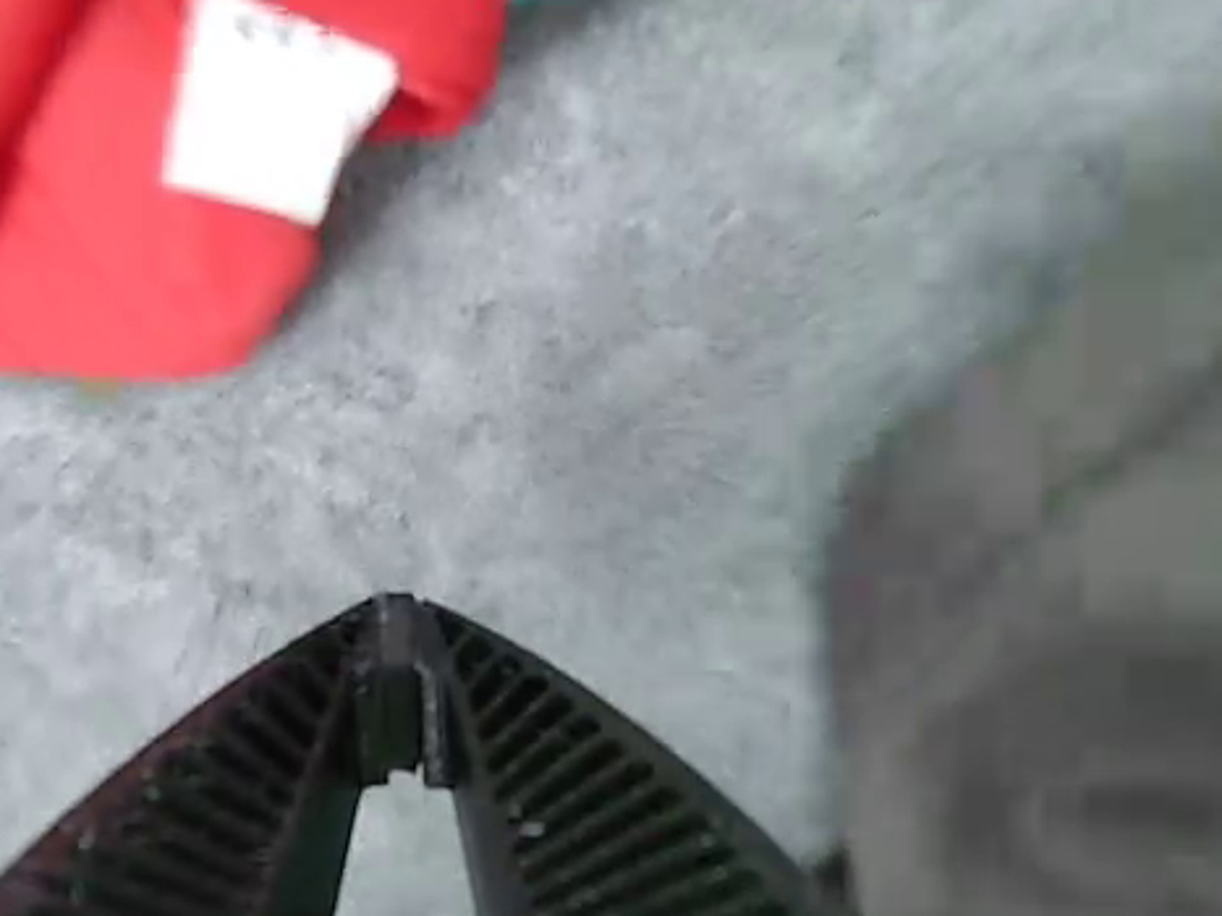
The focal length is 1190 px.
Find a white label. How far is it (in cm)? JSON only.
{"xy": [278, 98], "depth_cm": 9.9}
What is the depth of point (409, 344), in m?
0.148
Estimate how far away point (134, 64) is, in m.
0.115
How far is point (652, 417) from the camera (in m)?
0.152
